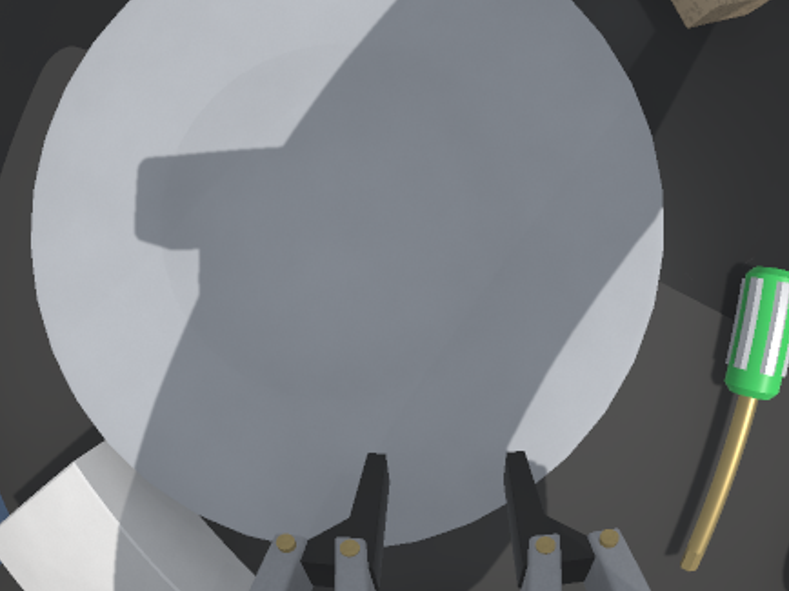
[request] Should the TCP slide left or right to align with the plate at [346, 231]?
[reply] I'd say left.
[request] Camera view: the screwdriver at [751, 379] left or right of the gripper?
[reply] Should be right.
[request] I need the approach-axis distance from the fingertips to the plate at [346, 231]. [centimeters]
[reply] Looks like 4.5 centimeters.
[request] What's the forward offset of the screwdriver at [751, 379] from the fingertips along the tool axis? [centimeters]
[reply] About 2.3 centimeters.
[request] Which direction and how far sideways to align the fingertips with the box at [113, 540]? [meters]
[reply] Approximately 0.103 meters left.
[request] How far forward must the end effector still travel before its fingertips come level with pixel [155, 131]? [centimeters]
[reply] 4.9 centimeters forward.
